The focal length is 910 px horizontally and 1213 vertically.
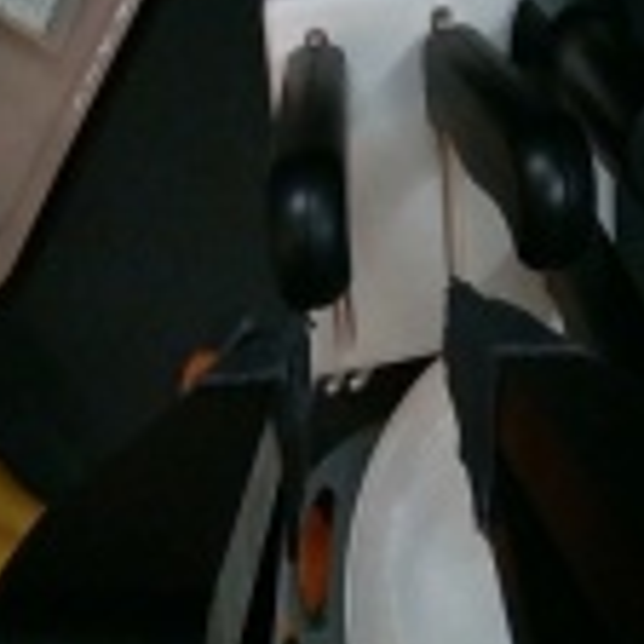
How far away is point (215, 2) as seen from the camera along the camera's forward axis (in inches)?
13.82

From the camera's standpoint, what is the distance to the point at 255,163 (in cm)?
34.5

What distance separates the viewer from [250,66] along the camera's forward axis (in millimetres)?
349

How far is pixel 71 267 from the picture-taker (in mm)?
344

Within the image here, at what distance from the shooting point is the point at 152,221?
1.132 ft

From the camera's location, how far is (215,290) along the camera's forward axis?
342 millimetres

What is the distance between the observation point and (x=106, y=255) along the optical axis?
34.4 cm

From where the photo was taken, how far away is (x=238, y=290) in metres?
0.342

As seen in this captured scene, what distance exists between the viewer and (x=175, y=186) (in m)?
0.346
